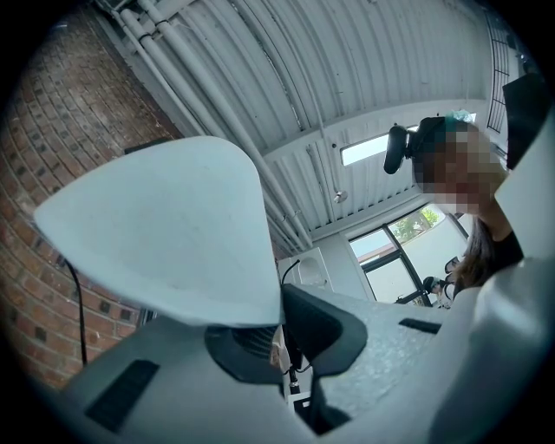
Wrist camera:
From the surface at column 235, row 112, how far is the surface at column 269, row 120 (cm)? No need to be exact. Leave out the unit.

36

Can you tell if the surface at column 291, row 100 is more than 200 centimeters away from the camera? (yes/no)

no

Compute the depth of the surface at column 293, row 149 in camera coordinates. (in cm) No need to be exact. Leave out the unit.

128

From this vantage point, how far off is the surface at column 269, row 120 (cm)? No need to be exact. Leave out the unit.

119

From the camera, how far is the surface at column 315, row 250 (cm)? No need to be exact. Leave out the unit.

119

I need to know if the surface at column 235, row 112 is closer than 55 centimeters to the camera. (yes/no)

no

